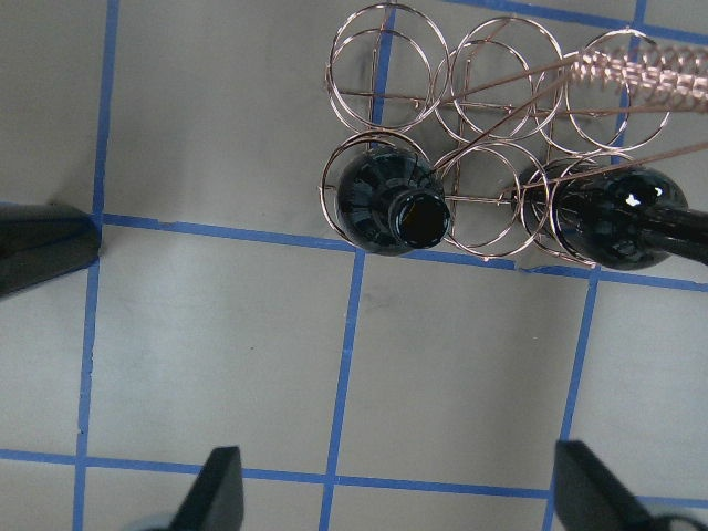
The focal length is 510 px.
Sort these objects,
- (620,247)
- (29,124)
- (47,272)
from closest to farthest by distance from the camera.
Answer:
(620,247) < (47,272) < (29,124)

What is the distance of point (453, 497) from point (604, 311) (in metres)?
0.247

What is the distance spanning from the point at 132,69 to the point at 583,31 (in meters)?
0.415

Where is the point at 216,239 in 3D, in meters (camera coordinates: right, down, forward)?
(-0.135, -0.021, 0.478)

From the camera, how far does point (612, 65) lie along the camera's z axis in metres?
0.171

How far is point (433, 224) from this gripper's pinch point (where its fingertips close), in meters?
0.111

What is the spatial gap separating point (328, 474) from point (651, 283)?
38.0cm

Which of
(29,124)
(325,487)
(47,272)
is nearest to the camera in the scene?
(47,272)

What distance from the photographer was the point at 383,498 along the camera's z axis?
0.526 m

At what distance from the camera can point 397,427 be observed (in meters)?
0.517

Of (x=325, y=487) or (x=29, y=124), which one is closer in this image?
(x=29, y=124)

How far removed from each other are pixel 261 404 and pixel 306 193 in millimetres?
211

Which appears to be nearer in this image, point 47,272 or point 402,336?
point 47,272

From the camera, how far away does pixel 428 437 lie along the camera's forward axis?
0.521 metres

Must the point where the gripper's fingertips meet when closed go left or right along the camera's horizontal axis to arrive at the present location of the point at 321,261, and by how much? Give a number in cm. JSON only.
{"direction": "left", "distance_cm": 4.8}

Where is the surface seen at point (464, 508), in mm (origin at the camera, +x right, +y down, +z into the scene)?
(108, 258, 534)

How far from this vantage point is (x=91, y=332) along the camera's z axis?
1.577 feet

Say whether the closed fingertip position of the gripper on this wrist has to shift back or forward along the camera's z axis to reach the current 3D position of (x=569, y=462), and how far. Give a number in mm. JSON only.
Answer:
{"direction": "back", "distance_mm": 25}

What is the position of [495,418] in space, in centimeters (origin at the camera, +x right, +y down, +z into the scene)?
(13.8, 16.1, 52.3)

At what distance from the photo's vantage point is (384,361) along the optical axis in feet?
1.660

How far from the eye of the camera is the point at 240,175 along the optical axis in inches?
18.55

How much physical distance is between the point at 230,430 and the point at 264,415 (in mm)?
37

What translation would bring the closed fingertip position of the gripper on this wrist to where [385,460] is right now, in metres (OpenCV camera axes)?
(0.015, 0.142, 0.361)

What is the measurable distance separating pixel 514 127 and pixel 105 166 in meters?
0.380

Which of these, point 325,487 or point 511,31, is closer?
point 511,31

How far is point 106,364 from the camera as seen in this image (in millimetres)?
486

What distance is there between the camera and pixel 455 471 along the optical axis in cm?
52.8
